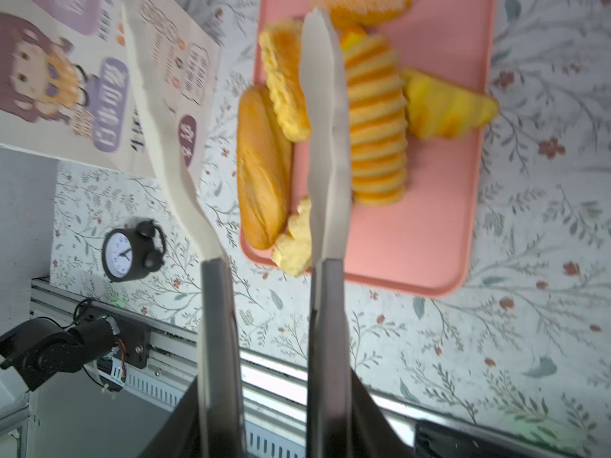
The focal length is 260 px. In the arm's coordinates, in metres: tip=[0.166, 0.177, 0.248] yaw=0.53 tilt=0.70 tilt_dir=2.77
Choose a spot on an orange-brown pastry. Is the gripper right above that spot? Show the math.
Orange-brown pastry: pixel (263, 145)
Where the gripper would land: (274, 369)
Error right in the image ≈ -0.105 m
Error up in the image ≈ 0.149 m
Image right, in the arm's axes = (cos(yaw), sin(yaw)) = (cos(0.53), sin(0.53)) = (0.863, 0.506)
Image up, in the arm's axes = (-sin(yaw), cos(yaw)) = (-0.506, 0.863)
Move = error right · image right + error up · image up = -0.105 · (0.863, 0.506) + 0.149 · (-0.506, 0.863) = (-0.166, 0.075) m
Goal = tip + move = (0.166, 0.177) + (-0.166, 0.075) = (0.000, 0.252) m
Distance to move = √((-0.166)² + 0.075²) = 0.182 m
Lined up (within 0.02 m)? 0.182 ≥ 0.02, so no
